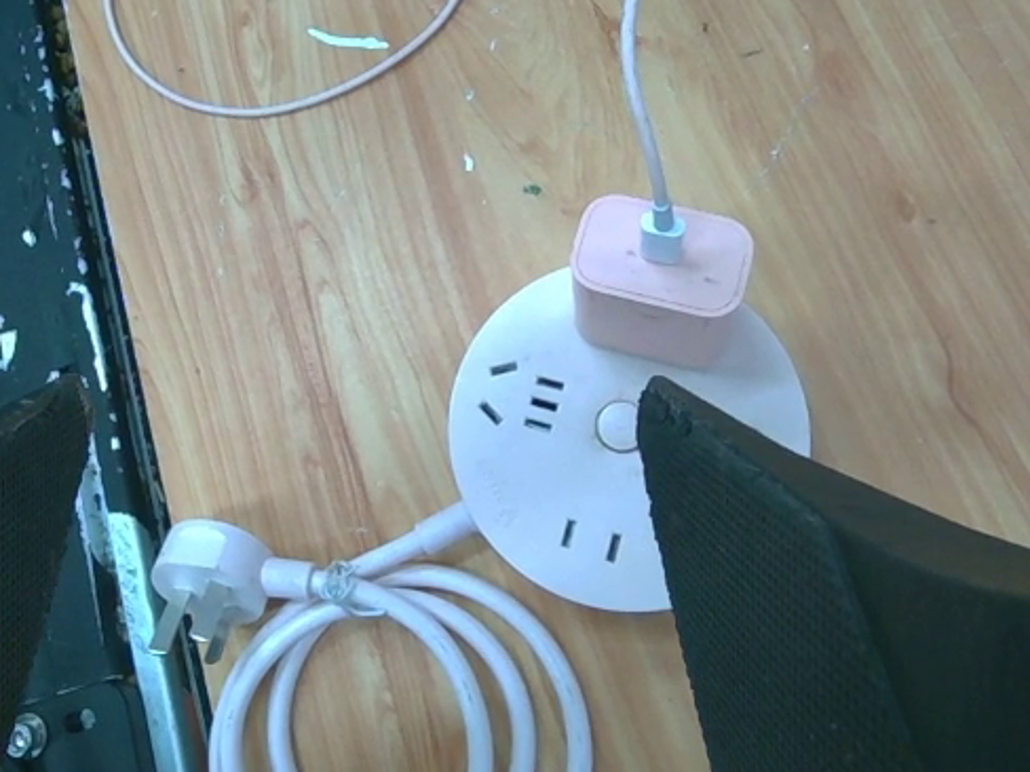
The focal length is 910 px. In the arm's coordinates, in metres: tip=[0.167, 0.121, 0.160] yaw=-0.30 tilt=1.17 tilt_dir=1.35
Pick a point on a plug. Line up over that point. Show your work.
Plug: pixel (657, 275)
Where the gripper would land: (456, 472)
Gap right in the image: about 0.056 m
Gap up in the image: about 0.042 m
Image right, in the arm's axes = (cos(yaw), sin(yaw)) = (cos(-0.30), sin(-0.30)) = (0.955, -0.296)
Image up, in the arm's axes = (-sin(yaw), cos(yaw)) = (0.296, 0.955)
Move = gap right * image right + gap up * image up = 0.056 * (0.955, -0.296) + 0.042 * (0.296, 0.955) = (0.066, 0.024) m
Target = tip + move = (0.167, 0.121) + (0.066, 0.024) = (0.233, 0.145) m
Length of the move = sqrt(0.066^2 + 0.024^2) = 0.070 m
Lined up to begin with (within 0.02 m)? 0.070 >= 0.02, so no
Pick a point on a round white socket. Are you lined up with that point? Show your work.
Round white socket: pixel (545, 397)
Where the gripper would land: (456, 472)
Gap right in the image: about 0.026 m
Gap up in the image: about 0.021 m
Image right, in the arm's axes = (cos(yaw), sin(yaw)) = (cos(-0.30), sin(-0.30)) = (0.955, -0.296)
Image up, in the arm's axes = (-sin(yaw), cos(yaw)) = (0.296, 0.955)
Move = gap right * image right + gap up * image up = 0.026 * (0.955, -0.296) + 0.021 * (0.296, 0.955) = (0.031, 0.012) m
Target = tip + move = (0.167, 0.121) + (0.031, 0.012) = (0.198, 0.133) m
Length of the move = sqrt(0.031^2 + 0.012^2) = 0.033 m
Lined up (within 0.02 m)? 0.033 >= 0.02, so no
